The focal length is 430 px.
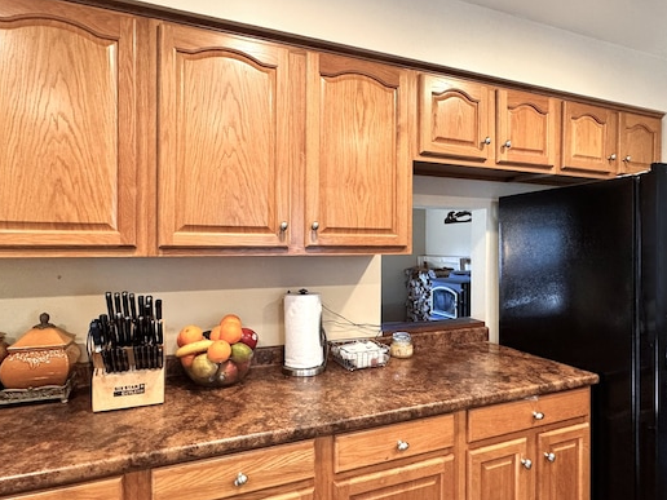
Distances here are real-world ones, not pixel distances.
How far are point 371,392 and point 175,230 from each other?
0.85m

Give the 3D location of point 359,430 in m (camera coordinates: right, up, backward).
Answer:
(0.08, -0.55, -1.28)

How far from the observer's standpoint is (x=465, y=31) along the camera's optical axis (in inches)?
71.8

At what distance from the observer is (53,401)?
142 centimetres

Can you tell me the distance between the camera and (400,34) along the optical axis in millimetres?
1699

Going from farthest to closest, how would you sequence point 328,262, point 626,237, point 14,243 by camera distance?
point 328,262 > point 626,237 > point 14,243

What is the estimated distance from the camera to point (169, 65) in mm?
1418

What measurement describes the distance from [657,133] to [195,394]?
2.71 m

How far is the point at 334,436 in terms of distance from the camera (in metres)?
1.26

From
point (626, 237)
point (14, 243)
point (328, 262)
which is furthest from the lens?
point (328, 262)

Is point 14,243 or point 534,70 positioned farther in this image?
point 534,70

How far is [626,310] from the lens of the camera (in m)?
1.52

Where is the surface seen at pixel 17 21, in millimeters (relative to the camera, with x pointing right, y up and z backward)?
(-894, 650, -1305)

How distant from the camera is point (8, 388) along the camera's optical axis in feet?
4.55

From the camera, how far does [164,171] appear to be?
141 cm

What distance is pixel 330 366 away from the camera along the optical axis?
1789 millimetres

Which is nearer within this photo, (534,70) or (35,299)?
(35,299)

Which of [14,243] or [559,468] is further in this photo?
[559,468]

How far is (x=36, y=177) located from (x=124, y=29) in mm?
526

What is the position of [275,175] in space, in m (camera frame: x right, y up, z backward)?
(-0.20, 0.26, -1.53)

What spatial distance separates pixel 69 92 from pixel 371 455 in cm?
141

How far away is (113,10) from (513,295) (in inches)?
78.4

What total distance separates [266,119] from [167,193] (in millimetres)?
416
